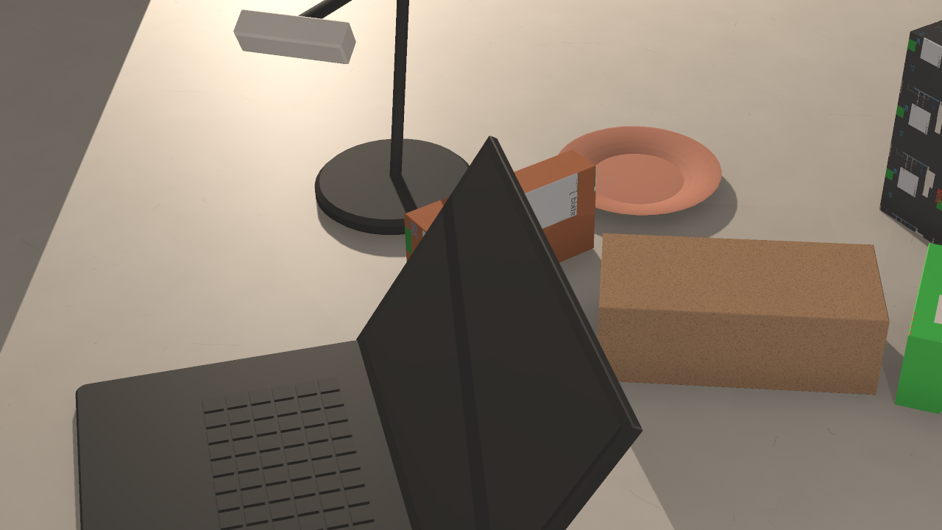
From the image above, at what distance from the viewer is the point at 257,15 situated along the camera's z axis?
3.800ft

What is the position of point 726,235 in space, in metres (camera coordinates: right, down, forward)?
(0.242, -0.028, 1.404)

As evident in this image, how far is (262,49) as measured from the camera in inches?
45.84

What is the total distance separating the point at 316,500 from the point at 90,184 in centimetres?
53.7

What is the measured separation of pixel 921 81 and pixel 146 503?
0.77m

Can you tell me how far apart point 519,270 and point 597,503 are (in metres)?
0.19

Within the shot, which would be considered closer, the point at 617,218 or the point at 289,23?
the point at 289,23

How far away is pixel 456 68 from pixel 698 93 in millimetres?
274

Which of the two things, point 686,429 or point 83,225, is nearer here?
point 686,429

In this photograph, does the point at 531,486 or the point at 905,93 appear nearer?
the point at 531,486

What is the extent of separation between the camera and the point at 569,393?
970 millimetres

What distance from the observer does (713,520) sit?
1.10 m

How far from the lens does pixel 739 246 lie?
49.44 inches

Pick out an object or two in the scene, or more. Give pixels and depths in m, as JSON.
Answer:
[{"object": "plate", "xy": [647, 169], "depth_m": 1.494}]

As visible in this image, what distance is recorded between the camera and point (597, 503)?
112.1cm

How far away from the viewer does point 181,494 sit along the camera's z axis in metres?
1.12

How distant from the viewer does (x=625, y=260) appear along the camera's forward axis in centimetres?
124.3

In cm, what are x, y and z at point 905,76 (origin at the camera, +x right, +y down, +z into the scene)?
(39.5, -17.1, 134.6)
